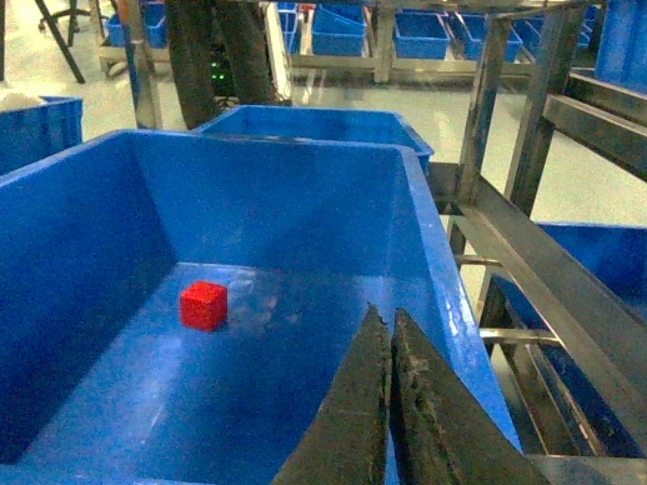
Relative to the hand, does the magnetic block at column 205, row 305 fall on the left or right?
left
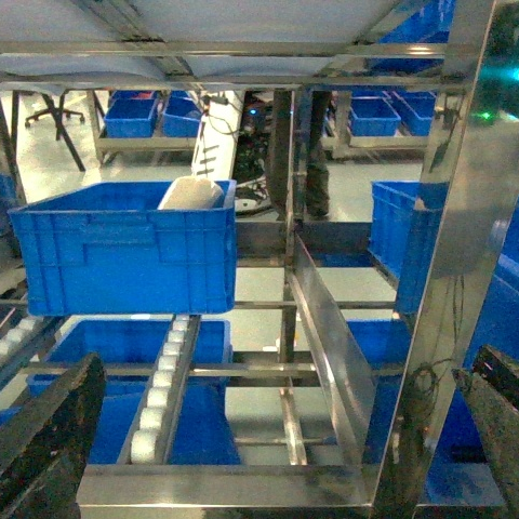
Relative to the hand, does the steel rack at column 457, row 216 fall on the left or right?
right
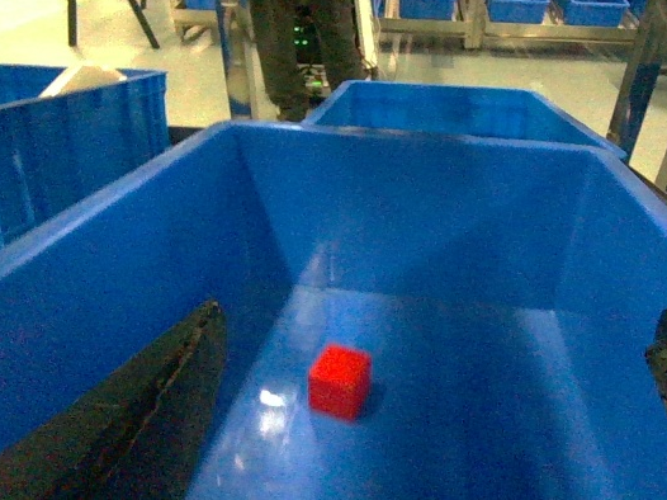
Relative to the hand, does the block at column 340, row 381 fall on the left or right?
left
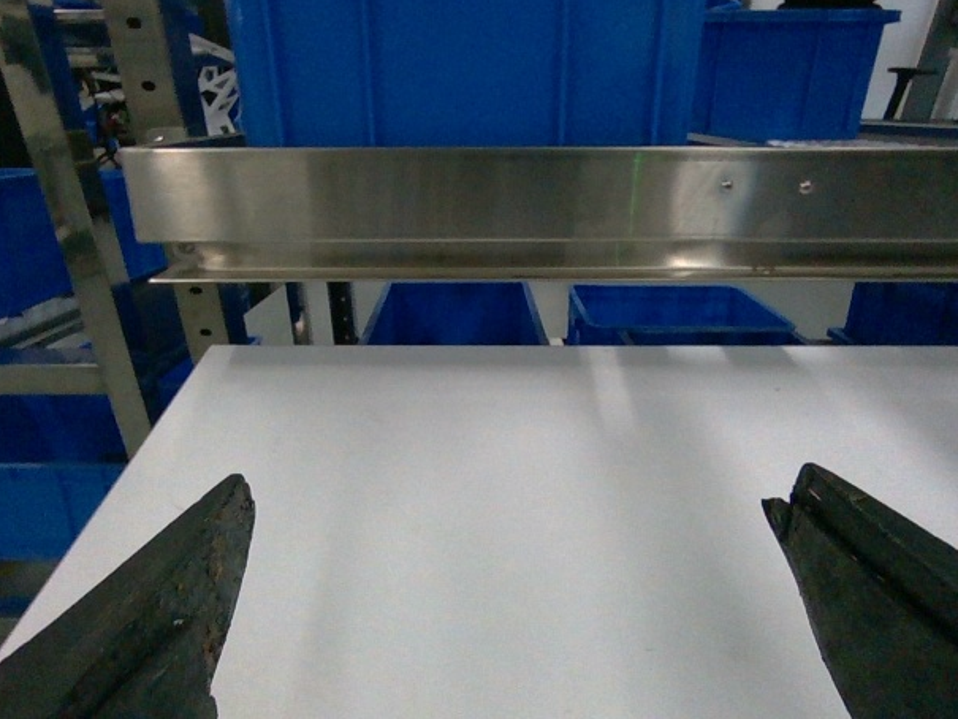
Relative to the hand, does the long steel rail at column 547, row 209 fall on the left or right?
right
